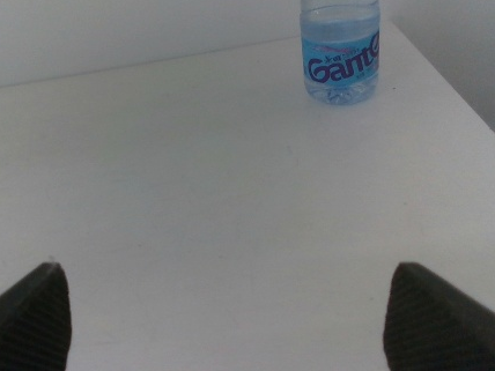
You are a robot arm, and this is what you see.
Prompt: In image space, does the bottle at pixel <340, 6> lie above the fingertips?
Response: Yes.

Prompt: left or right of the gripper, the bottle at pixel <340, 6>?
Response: Right.

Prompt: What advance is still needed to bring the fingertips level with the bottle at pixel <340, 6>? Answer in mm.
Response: 336 mm.

